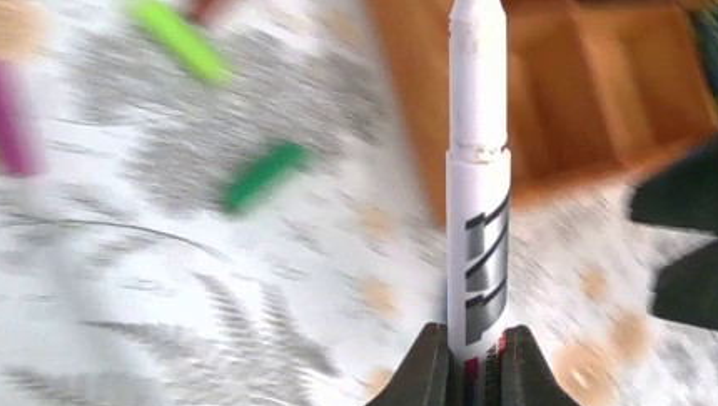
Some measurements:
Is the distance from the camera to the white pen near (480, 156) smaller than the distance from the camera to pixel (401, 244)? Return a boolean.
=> true
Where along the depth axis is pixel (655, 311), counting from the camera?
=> about 16.3 centimetres
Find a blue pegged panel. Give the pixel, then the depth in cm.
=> not visible
